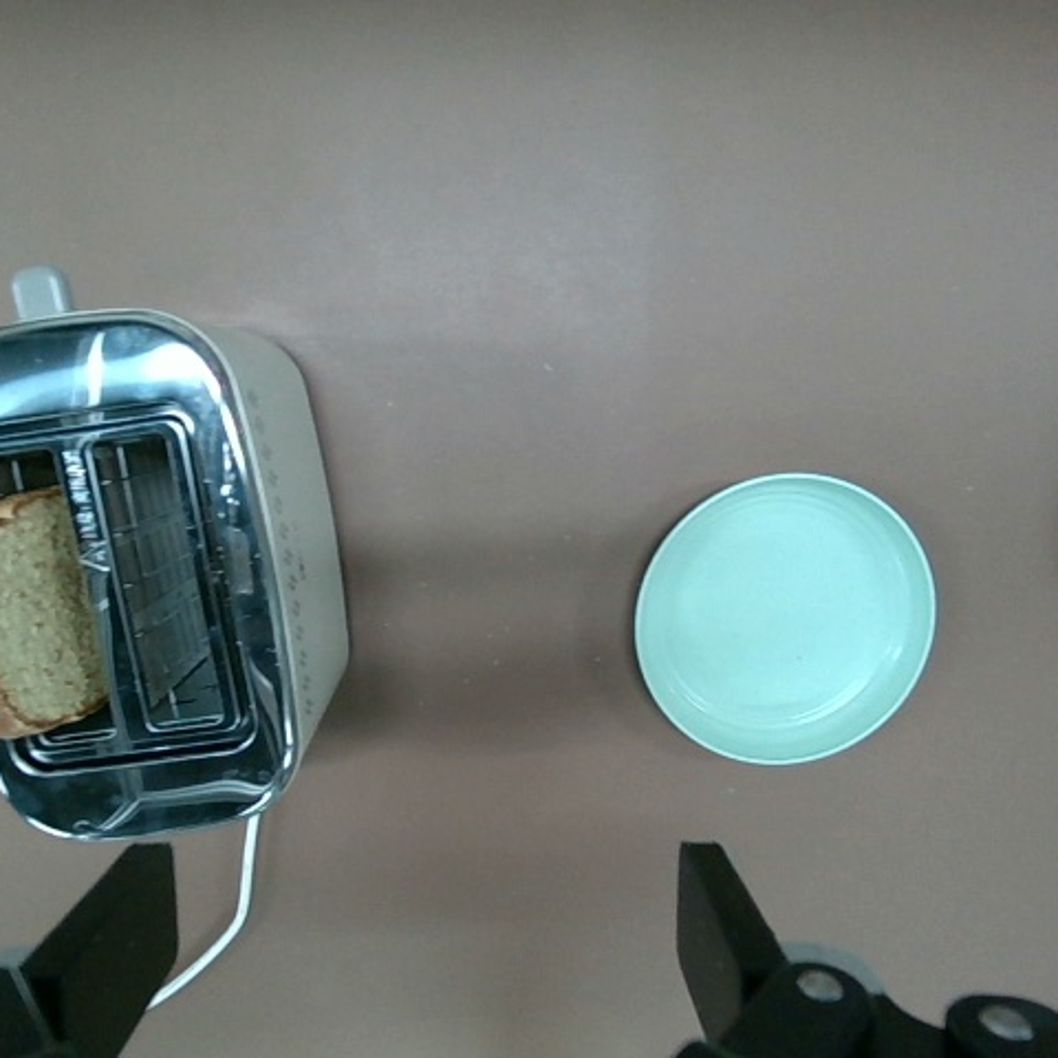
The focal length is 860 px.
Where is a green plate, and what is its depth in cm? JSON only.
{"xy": [787, 600], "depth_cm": 57.5}
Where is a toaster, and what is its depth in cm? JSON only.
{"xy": [175, 435], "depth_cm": 38.0}
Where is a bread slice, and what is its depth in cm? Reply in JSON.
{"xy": [14, 616], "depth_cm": 37.1}
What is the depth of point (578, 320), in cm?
54.8
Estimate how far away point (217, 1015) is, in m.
0.644
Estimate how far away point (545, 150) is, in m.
0.528
